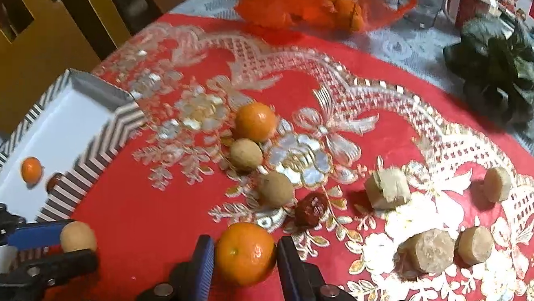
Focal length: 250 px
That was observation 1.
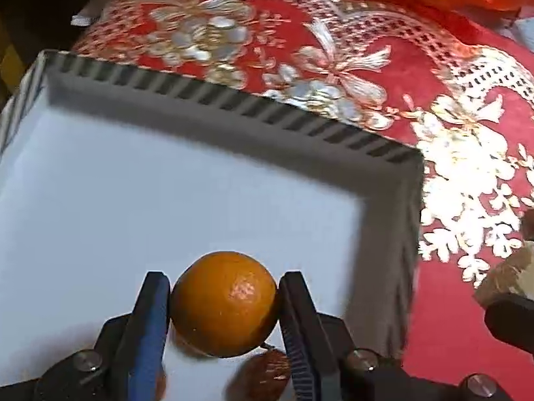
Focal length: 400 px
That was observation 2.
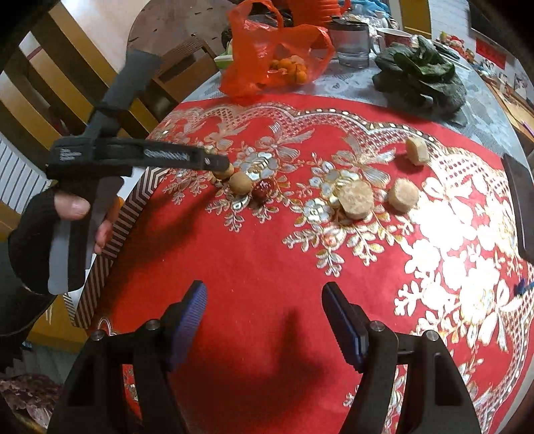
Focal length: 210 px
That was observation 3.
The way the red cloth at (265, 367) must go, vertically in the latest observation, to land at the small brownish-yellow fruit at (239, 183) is up.
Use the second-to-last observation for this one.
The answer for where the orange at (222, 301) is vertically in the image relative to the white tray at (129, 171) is down.
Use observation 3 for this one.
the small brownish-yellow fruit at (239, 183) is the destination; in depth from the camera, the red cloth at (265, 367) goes farther
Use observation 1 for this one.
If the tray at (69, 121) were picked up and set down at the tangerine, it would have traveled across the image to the right.
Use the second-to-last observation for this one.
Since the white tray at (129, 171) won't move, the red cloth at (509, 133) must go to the left in the image to meet it.
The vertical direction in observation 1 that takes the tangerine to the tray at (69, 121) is up.
